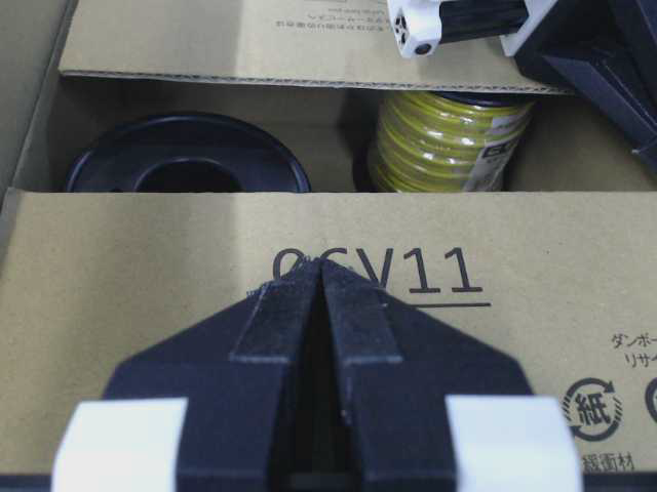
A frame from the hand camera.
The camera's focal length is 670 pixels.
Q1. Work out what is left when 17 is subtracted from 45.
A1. Subtracting 17 from 45 leaves 28.

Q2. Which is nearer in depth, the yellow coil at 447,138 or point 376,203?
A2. point 376,203

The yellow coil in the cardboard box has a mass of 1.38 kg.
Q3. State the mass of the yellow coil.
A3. The yellow coil has a mass of 1.38 kg.

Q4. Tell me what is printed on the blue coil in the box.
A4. The coil is yellow, not blue.

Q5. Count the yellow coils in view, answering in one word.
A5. One

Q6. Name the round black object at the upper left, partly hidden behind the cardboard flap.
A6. A black spool

